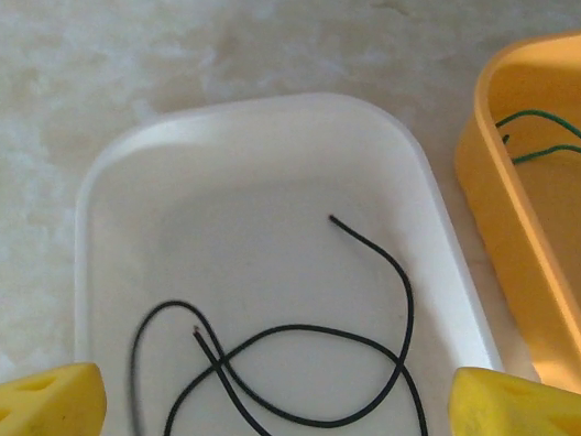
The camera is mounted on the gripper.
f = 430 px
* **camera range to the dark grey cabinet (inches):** not in frame
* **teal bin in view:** false
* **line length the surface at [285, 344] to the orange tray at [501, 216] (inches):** 5.1
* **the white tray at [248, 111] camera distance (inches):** 8.5
